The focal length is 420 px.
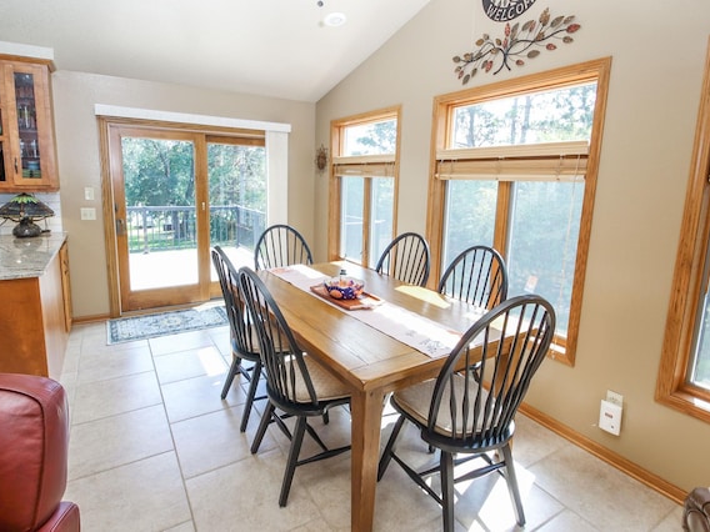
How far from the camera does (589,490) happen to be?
2.03 metres

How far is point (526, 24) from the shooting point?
2482 millimetres

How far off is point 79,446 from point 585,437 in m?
2.73

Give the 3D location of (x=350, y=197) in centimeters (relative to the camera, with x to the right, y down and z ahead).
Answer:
(-5, -73, 446)

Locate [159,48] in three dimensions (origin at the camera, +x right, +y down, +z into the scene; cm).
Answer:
(-159, -177, 334)

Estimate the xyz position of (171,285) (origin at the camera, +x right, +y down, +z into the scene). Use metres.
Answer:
(-1.94, 0.21, 4.36)

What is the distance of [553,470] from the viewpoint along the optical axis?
2163 millimetres

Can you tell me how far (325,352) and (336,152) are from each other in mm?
3260

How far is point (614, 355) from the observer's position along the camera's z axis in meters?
2.21

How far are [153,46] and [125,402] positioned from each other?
8.97 feet

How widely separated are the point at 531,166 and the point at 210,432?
94.6 inches

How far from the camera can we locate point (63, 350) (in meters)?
3.08

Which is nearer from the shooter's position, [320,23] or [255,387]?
[255,387]

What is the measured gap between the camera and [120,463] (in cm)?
205

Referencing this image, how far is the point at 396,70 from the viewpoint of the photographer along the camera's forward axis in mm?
3486

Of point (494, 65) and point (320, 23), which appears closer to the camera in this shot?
point (494, 65)

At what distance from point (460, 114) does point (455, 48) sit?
44cm

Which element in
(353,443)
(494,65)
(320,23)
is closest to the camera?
(353,443)

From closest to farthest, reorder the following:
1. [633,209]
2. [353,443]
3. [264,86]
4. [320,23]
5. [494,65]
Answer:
1. [353,443]
2. [633,209]
3. [494,65]
4. [320,23]
5. [264,86]

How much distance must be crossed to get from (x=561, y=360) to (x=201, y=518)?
2032mm

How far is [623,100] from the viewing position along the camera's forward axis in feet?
6.83

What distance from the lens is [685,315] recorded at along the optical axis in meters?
1.94

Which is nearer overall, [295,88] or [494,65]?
[494,65]
